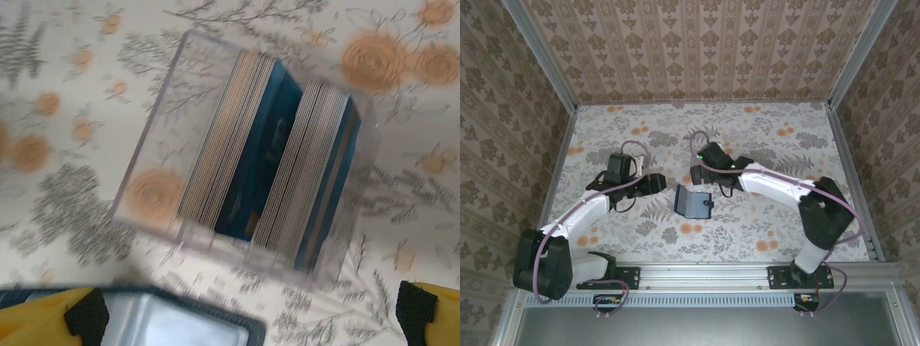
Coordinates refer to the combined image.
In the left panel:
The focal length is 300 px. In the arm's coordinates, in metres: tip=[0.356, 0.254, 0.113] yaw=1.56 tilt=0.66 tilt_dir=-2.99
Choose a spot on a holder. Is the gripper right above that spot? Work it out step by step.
Holder: at (181, 339)
Where the gripper would land: (270, 274)
Error right in the picture ≈ -0.057 m
Error up in the picture ≈ -0.040 m
Picture right, in the arm's axes = (cos(yaw), sin(yaw)) = (cos(1.56), sin(1.56)) = (0.011, 1.000)
Picture up, in the arm's axes = (-sin(yaw), cos(yaw)) = (-1.000, 0.011)
Move = error right × picture right + error up × picture up = -0.057 × (0.011, 1.000) + (-0.040) × (-1.000, 0.011) = (0.039, -0.057) m
New position = tip + move = (0.356, 0.254) + (0.039, -0.057) = (0.395, 0.197) m
Distance to move = √(0.039² + (-0.057)²) = 0.069 m
Lined up (within 0.02 m)? 0.069 ≥ 0.02, so no
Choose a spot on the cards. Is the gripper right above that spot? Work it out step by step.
Cards: at (231, 150)
Where the gripper would land: (270, 274)
Error right in the picture ≈ -0.011 m
Error up in the picture ≈ 0.058 m
Picture right, in the arm's axes = (cos(yaw), sin(yaw)) = (cos(1.56), sin(1.56)) = (0.011, 1.000)
Picture up, in the arm's axes = (-sin(yaw), cos(yaw)) = (-1.000, 0.011)
Move = error right × picture right + error up × picture up = -0.011 × (0.011, 1.000) + 0.058 × (-1.000, 0.011) = (-0.058, -0.010) m
New position = tip + move = (0.356, 0.254) + (-0.058, -0.010) = (0.298, 0.244) m
Distance to move = √((-0.058)² + (-0.010)²) = 0.059 m
Lined up (within 0.02 m)? 0.059 ≥ 0.02, so no
